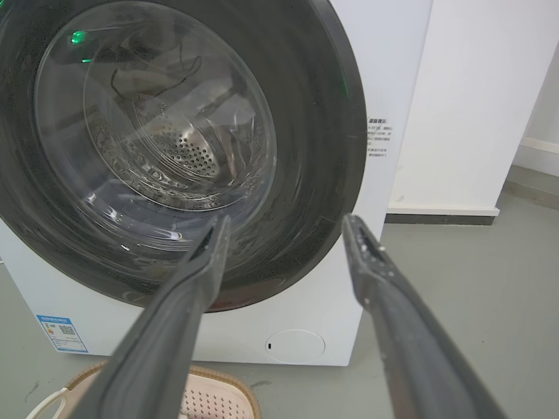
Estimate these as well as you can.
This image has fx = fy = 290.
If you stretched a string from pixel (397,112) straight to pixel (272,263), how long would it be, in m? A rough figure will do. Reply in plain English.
0.23 m or so.
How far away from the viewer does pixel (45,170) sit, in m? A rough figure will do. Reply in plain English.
Its depth is about 0.37 m.
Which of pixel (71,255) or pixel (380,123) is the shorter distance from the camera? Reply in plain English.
That would be pixel (380,123).
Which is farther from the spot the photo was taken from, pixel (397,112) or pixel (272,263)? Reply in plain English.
Farther: pixel (272,263)
